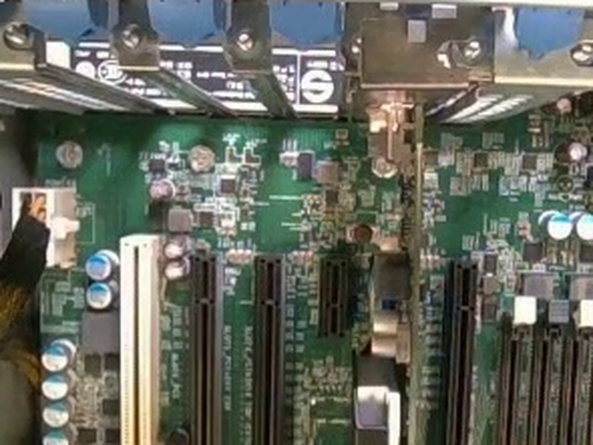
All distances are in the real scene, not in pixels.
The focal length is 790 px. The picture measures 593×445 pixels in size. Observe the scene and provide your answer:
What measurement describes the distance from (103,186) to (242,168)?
45 mm

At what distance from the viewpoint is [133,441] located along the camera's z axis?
24.9 centimetres

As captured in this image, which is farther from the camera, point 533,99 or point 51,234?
point 51,234

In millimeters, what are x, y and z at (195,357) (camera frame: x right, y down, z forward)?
(-32, 43, 255)

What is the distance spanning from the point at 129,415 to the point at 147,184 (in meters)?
0.073

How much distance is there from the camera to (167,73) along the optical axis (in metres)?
0.163

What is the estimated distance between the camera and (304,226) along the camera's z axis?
256mm

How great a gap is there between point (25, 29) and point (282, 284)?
0.128 m

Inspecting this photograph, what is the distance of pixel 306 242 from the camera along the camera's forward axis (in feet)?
0.842

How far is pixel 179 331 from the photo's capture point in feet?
0.847

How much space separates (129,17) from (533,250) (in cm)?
15.9

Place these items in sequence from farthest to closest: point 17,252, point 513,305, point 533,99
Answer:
point 513,305 → point 17,252 → point 533,99

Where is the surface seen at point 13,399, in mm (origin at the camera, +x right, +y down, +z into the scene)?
(-91, 57, 258)

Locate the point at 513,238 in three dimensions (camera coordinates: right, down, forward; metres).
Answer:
(0.071, 0.005, 0.253)

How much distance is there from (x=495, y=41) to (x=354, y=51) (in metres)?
0.025

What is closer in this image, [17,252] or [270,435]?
[17,252]

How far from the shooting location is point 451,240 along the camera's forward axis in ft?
0.834

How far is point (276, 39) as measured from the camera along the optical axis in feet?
0.474

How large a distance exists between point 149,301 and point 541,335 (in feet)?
0.409

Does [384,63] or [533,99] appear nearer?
[384,63]

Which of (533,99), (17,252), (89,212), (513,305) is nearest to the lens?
(533,99)

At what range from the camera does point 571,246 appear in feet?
0.828

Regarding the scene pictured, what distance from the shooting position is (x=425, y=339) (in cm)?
25.5
